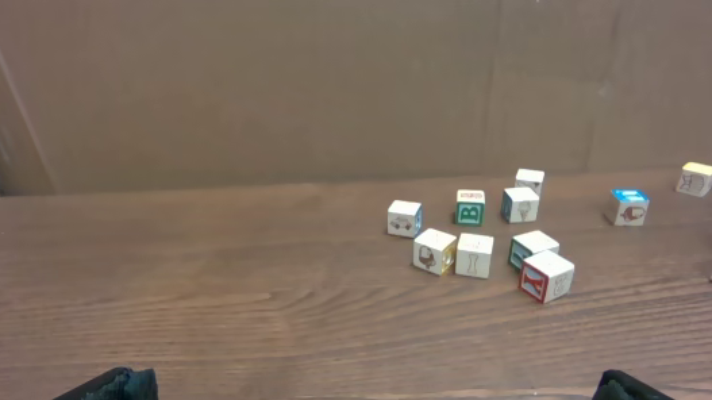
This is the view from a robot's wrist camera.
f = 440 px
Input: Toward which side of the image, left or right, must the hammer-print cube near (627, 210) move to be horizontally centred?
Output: left
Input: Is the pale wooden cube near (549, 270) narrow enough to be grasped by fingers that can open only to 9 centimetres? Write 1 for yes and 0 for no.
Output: 1
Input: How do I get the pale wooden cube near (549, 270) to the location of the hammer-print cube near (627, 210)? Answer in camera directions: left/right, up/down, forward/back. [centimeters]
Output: 13 to the right, then 6 up, then 10 forward
